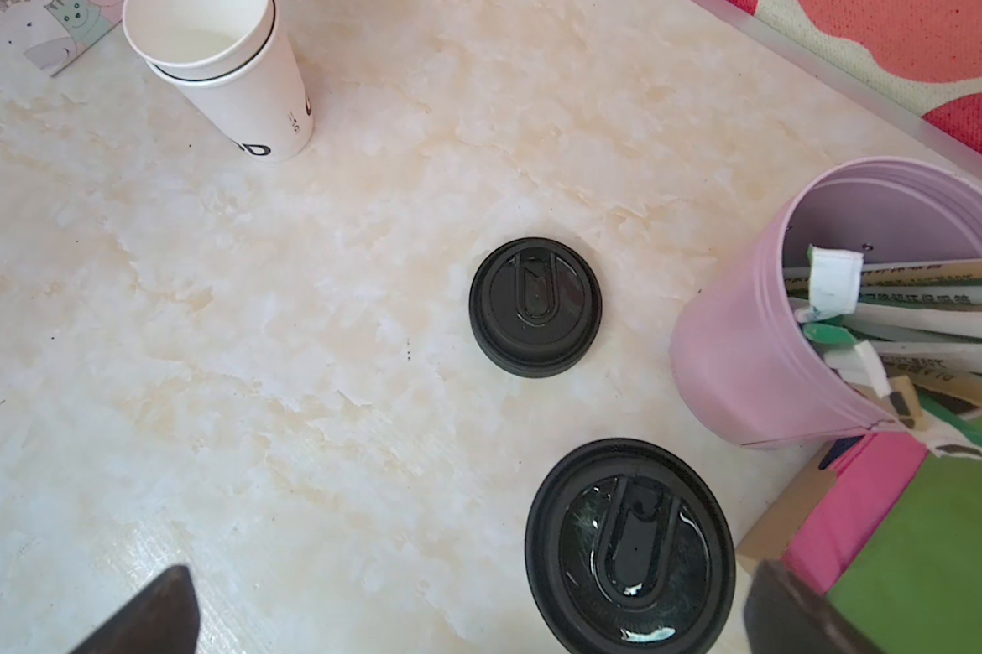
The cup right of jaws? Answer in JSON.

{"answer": false}

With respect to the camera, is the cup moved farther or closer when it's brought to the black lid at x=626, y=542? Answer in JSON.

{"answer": "closer"}

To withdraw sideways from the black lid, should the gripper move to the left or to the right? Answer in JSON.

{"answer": "left"}

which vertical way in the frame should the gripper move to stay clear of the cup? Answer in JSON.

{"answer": "down"}

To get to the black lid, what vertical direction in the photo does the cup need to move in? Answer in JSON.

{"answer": "down"}

